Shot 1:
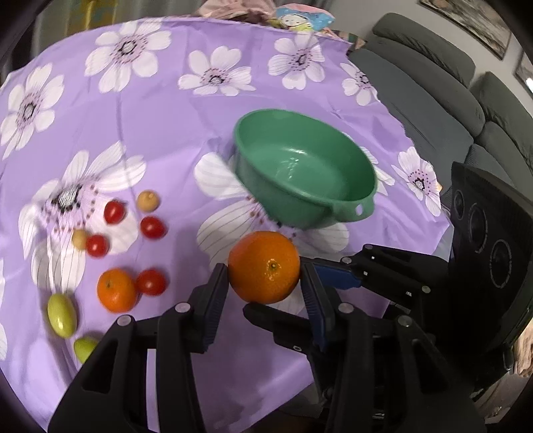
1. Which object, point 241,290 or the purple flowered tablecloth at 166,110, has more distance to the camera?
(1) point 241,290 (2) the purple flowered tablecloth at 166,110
2
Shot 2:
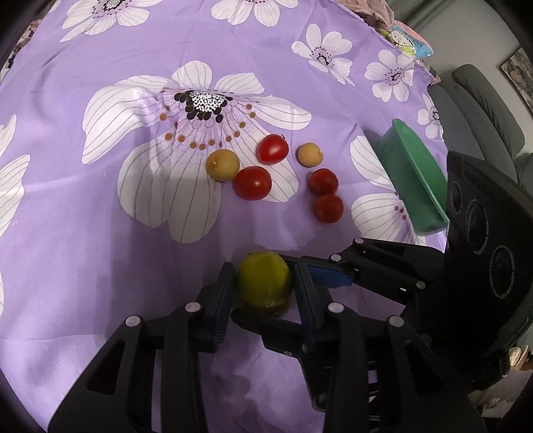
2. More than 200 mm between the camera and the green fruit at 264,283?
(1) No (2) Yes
1
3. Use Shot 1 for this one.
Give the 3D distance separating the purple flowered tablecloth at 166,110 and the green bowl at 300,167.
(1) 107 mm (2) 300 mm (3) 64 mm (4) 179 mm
2
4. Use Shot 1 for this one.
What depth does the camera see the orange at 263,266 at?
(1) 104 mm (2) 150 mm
1
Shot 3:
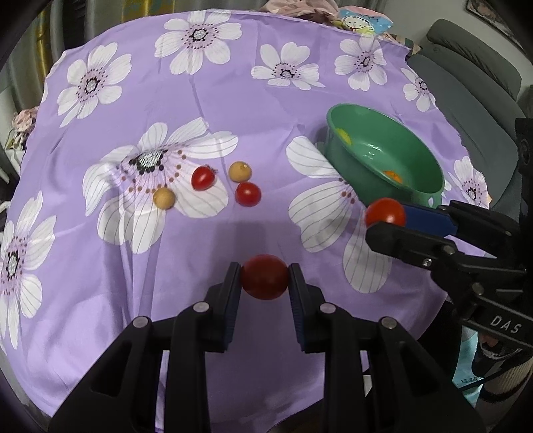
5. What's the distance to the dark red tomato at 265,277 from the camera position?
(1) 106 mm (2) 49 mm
1
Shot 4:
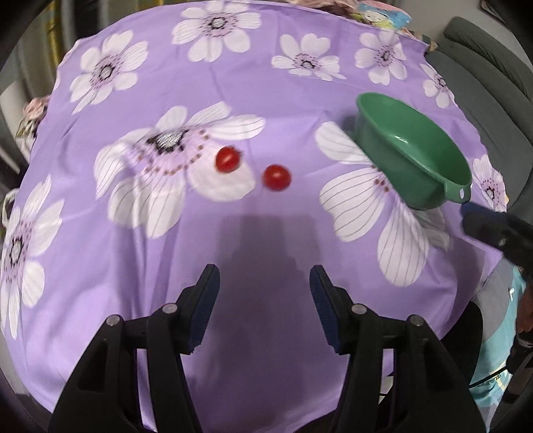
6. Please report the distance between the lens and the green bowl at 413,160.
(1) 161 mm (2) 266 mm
1
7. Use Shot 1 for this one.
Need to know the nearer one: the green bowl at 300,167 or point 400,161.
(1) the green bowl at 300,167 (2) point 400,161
1
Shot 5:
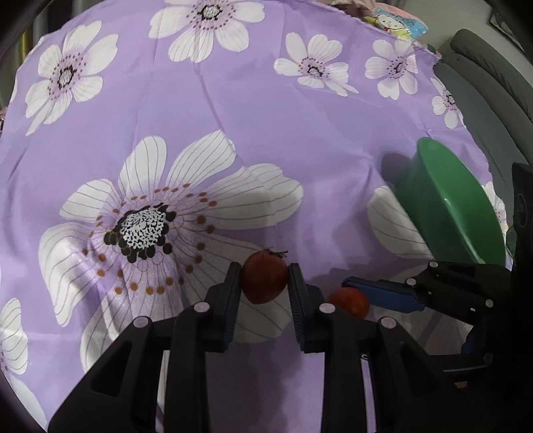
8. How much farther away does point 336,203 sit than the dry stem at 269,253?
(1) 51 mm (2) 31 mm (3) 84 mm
1
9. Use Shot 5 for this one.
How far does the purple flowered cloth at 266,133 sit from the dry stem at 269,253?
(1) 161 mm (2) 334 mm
1
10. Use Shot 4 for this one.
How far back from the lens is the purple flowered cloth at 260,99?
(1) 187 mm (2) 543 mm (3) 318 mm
3
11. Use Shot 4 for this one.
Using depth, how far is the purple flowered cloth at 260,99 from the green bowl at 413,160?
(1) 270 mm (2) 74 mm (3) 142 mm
1
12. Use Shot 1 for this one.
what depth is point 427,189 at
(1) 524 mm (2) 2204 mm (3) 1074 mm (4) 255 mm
1
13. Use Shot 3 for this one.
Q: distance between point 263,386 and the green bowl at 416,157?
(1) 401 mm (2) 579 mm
1
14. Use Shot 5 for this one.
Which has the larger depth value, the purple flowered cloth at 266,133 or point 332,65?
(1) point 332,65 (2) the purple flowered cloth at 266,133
1
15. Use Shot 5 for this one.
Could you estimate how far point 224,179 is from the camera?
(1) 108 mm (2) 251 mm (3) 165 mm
3
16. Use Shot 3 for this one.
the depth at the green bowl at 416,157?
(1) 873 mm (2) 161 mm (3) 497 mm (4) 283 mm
4
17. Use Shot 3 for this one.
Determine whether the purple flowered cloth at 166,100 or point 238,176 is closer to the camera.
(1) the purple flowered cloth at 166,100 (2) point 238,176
2
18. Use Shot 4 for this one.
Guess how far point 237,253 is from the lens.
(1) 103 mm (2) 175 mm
2
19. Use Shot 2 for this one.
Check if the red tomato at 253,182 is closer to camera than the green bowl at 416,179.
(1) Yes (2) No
1
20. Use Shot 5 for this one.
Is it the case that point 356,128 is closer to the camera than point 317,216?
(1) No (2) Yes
1
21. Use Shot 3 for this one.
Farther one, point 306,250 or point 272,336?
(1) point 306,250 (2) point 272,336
1
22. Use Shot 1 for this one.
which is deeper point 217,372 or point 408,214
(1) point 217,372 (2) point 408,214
2
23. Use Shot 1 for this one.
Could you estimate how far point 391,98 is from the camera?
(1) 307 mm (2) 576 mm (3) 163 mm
2
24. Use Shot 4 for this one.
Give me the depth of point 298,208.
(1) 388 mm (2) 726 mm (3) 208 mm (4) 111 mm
3
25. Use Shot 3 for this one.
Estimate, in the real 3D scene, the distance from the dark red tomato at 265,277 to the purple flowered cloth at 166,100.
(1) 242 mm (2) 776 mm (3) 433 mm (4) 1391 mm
3
